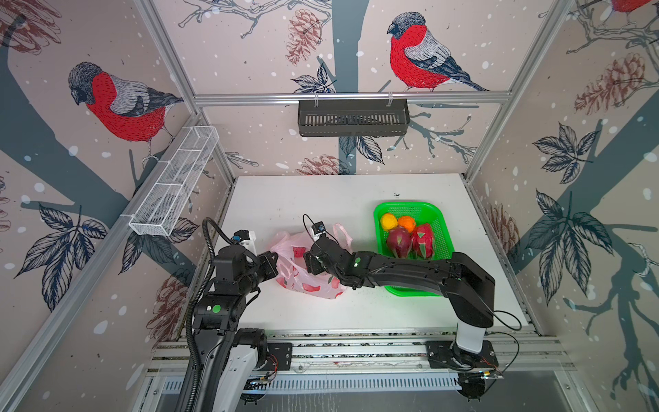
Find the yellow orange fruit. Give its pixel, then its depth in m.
(389, 222), 0.990 m
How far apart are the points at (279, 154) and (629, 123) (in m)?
1.13
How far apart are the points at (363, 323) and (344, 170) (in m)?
0.72
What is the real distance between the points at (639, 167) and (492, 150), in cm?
59.5
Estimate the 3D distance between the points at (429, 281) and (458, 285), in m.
0.06
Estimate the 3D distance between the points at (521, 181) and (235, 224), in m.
1.13
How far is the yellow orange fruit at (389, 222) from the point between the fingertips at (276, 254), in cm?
46.2
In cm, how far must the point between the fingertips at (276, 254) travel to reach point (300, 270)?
8.6
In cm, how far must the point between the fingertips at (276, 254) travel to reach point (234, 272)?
22.0
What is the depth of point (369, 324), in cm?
81.1
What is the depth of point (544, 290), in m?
0.82
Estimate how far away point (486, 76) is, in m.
0.92
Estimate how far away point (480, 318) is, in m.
0.47
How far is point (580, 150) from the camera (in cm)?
67.9
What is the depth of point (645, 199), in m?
0.53
